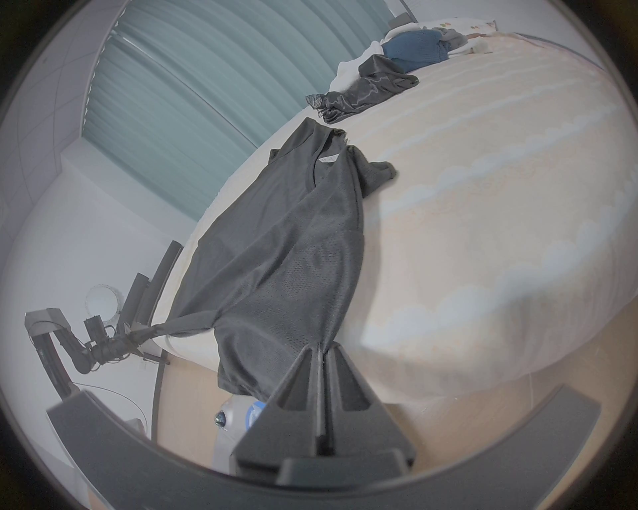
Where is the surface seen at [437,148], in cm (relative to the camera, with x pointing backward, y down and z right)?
(-11.1, -8.9, 9.9)

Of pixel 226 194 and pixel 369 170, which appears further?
pixel 226 194

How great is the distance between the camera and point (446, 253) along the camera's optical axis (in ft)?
0.25

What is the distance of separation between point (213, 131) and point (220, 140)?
121 millimetres

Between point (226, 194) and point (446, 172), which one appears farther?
point (226, 194)

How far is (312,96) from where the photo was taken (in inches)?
12.24

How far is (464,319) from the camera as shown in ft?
0.20

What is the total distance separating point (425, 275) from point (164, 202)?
3091 millimetres

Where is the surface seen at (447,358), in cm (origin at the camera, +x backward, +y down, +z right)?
(-6.1, 4.9, 6.1)

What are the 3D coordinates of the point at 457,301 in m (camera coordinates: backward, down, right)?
(-0.065, 0.021, 0.064)

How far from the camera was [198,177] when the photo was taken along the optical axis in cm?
174.9

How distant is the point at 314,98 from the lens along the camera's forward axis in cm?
31.4

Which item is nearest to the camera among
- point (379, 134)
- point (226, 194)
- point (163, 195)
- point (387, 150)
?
point (387, 150)

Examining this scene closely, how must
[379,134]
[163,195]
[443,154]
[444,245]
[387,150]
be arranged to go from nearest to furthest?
[444,245] → [443,154] → [387,150] → [379,134] → [163,195]

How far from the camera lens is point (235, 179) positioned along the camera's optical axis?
0.88 metres

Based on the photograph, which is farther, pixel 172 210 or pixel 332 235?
pixel 172 210

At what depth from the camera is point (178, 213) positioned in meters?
2.11

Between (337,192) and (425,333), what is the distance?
11.3 cm

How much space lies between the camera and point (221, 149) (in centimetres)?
150.5

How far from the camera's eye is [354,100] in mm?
256

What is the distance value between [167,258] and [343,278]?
105.96 inches

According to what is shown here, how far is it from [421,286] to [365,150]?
6.74 inches

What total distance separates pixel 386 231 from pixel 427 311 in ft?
0.18
